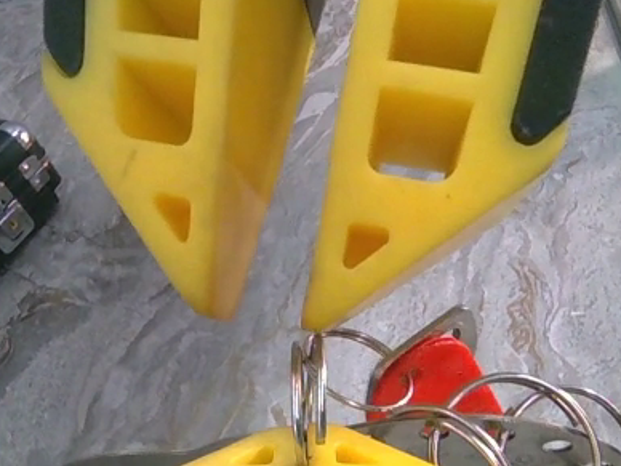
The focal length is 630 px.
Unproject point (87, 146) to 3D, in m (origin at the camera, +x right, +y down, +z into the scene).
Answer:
(-0.029, -0.011, 0.080)

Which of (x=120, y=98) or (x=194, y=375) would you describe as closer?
(x=120, y=98)

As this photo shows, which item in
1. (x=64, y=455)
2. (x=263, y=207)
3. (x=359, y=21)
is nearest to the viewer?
(x=359, y=21)

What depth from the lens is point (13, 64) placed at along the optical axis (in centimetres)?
57.1

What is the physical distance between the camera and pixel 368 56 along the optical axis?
0.072 meters

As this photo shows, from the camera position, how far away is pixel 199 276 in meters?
0.081

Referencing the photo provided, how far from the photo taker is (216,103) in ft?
0.249

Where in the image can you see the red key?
(424, 373)

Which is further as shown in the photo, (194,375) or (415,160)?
(194,375)

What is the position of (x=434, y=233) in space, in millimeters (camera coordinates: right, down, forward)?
(15, 0, 75)

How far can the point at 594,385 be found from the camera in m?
0.276

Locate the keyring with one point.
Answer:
(309,404)

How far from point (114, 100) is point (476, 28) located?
4.5 centimetres

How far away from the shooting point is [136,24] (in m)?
0.079

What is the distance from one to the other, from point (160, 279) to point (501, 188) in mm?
313

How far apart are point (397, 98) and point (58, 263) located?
35.9 centimetres

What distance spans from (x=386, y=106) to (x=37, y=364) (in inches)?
12.66

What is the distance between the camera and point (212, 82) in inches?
2.98

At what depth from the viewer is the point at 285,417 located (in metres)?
0.293
